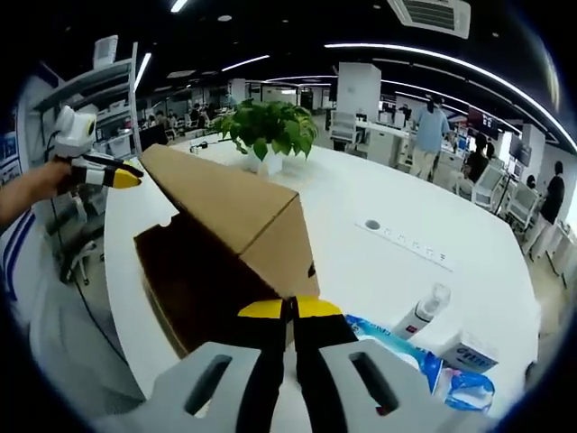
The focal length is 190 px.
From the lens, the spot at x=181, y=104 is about 181.9 inches away.
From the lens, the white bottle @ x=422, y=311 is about 6.5 inches away.
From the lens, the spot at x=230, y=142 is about 48.6 inches away.
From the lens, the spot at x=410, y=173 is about 90.9 inches away.
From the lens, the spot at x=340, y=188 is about 25.2 inches away.
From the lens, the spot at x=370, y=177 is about 29.3 inches away.
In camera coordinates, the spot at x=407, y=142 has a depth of 96.6 inches.
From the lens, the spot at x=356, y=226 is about 17.9 inches away.
